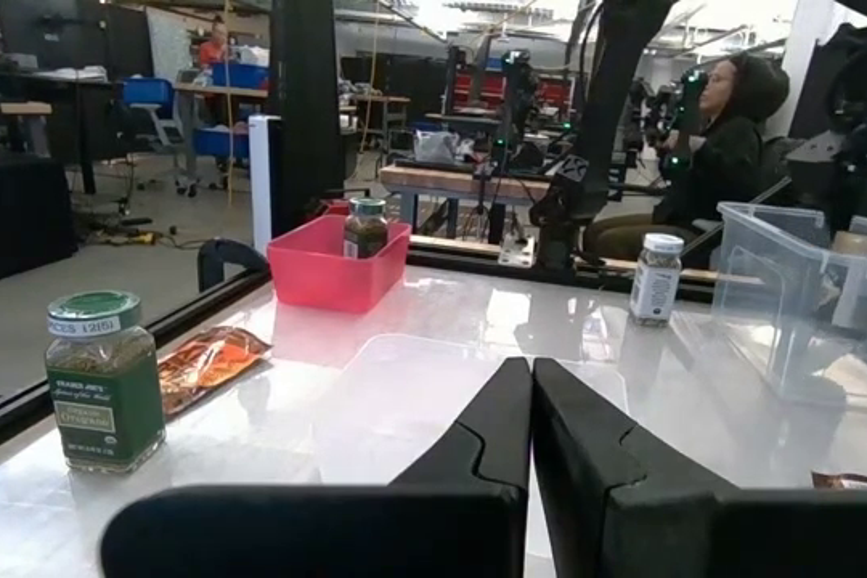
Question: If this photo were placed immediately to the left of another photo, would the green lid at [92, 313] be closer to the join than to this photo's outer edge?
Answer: No.

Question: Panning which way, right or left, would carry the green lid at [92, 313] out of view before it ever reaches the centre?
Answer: Right.

